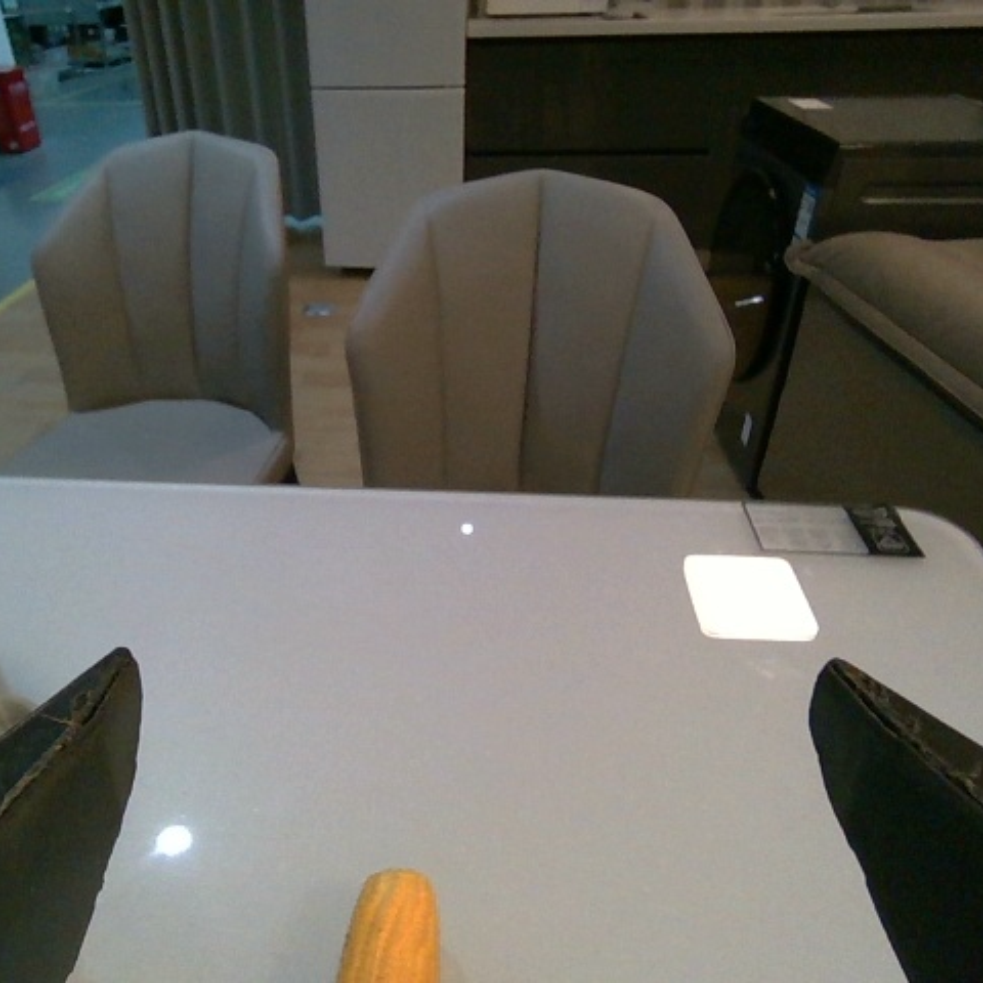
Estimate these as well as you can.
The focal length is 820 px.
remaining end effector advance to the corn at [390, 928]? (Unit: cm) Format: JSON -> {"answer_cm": 14.5}
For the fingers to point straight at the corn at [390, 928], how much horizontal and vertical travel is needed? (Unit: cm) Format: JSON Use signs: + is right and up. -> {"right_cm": -1.7, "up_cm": -28.1}
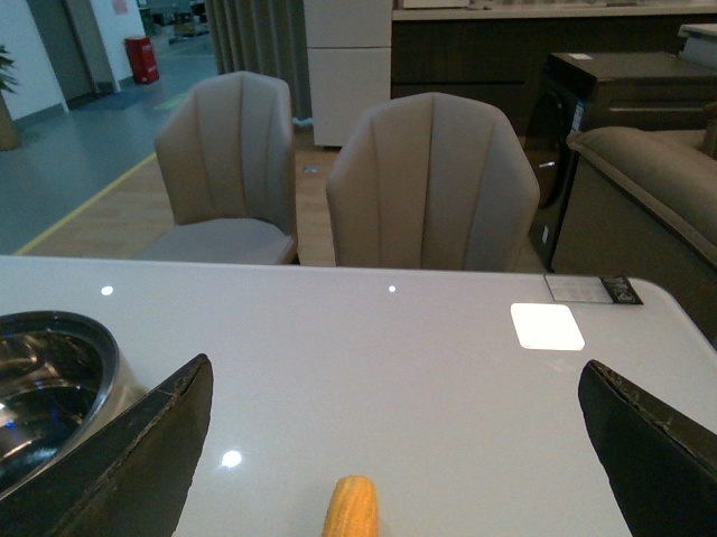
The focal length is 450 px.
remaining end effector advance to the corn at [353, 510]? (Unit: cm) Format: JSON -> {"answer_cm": 14.2}
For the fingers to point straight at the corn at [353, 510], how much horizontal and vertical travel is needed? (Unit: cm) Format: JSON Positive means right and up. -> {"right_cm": -1.3, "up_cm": -28.1}
